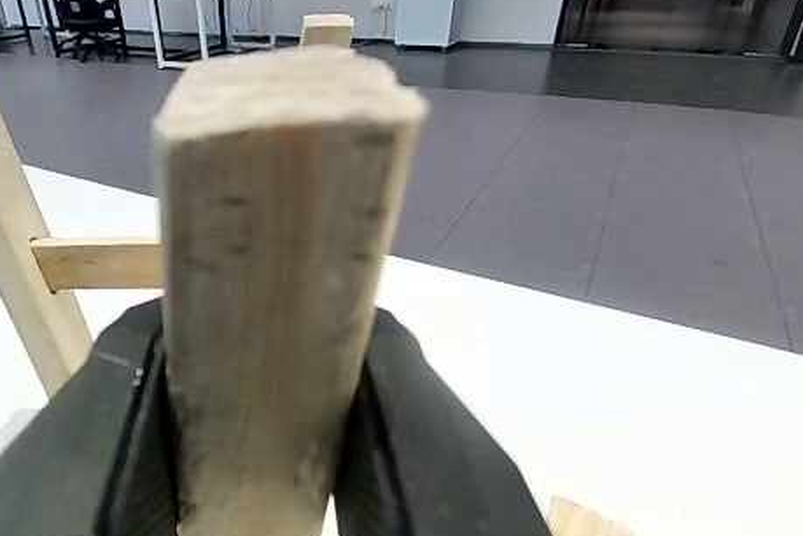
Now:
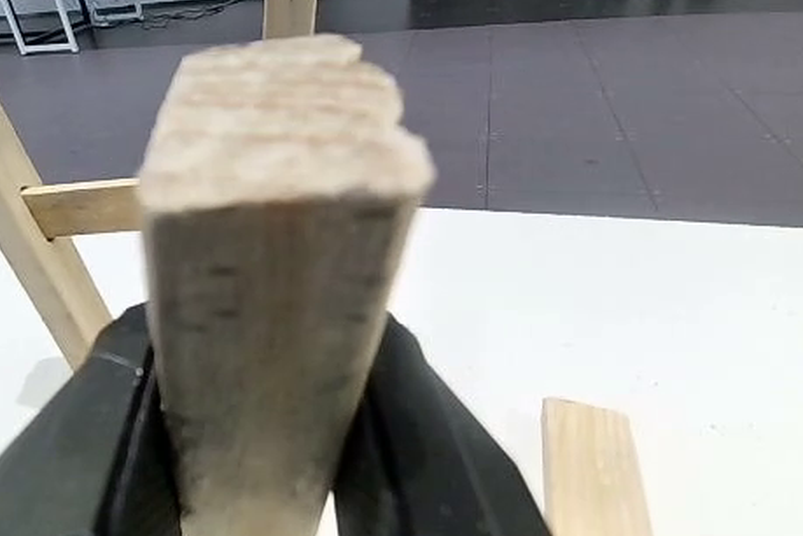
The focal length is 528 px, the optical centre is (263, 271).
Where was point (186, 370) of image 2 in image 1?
on the gripper
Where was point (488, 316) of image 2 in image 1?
[519, 398]
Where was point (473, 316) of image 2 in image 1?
[503, 395]
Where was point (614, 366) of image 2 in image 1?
[640, 481]
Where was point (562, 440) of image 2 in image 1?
out of view
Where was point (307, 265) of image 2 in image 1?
moved
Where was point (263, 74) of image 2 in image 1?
moved
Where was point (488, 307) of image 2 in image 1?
[522, 390]
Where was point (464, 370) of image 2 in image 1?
hidden
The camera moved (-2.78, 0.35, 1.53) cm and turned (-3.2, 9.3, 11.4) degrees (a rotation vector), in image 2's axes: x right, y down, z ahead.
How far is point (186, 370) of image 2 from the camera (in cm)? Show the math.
Match in image 1: it moves with the camera, so can't triangulate
Depth by eye ≈ 6.2 cm
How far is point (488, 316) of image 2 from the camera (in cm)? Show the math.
Match in image 1: (519, 398)
Lens distortion: small
Corrected for the turn = (519, 398) rotated by (3.2, -9.3, -11.4) degrees = (434, 319)
Parallax in x = 434 - 488 = -54 px
Pixels from centre = 434 - 263 = 171 px
Depth = (focal length * move right - pixels from centre * move ahead) / parallax = (528 * (-2.78) - 171 * 1.53) / (-54) = (-1467.84 - 261.63) / (-54) = -1729.47 / (-54) = 32.0 cm
